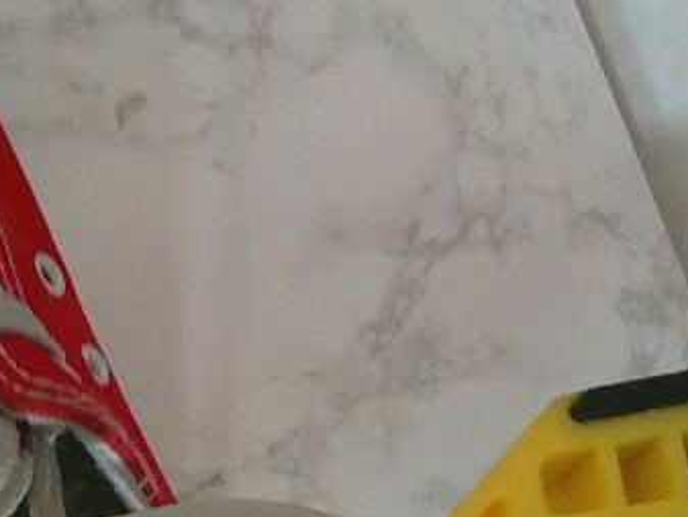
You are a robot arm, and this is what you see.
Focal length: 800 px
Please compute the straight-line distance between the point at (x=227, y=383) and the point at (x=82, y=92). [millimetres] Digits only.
89
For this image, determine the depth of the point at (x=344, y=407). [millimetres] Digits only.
260
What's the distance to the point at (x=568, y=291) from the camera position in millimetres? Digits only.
417
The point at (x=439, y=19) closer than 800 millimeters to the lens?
yes
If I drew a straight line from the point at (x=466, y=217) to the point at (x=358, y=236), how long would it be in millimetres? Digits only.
82
